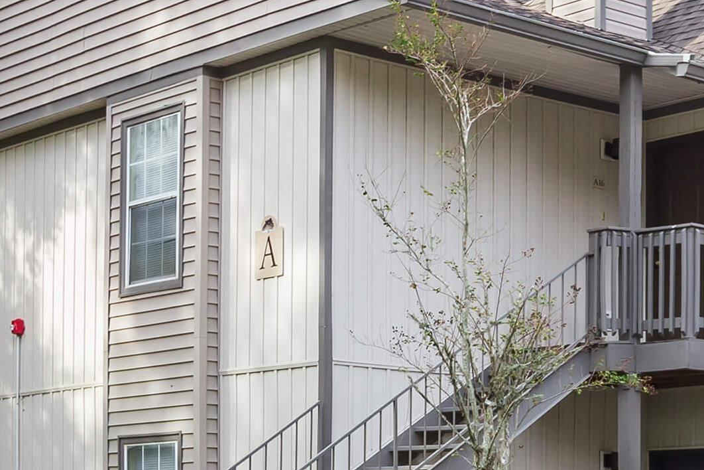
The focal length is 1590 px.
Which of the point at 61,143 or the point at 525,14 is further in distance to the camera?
the point at 61,143

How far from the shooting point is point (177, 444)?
14264mm

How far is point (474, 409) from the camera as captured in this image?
1114 cm

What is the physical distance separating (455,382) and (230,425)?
323cm

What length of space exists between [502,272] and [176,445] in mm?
3277

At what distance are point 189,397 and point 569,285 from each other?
11.8ft

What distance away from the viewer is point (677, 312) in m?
13.6

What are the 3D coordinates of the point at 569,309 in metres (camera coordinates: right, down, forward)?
(1.94, 0.67, 14.14)

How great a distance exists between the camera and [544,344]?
41.5ft

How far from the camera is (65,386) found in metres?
16.0

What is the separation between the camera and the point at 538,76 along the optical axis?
45.1 feet

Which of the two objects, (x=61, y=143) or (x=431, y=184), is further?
(x=61, y=143)

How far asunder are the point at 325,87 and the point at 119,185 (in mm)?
2977

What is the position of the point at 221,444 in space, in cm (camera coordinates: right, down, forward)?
(-112, 180, 1396)

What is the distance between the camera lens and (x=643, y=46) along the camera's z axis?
530 inches

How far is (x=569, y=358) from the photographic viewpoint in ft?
42.6

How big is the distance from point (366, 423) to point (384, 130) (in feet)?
8.30

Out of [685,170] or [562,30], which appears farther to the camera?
[685,170]

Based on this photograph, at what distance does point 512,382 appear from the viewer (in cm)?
1140

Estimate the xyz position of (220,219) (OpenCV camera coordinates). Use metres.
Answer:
(-1.15, -0.14, 14.20)

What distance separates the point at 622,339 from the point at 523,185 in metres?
1.94
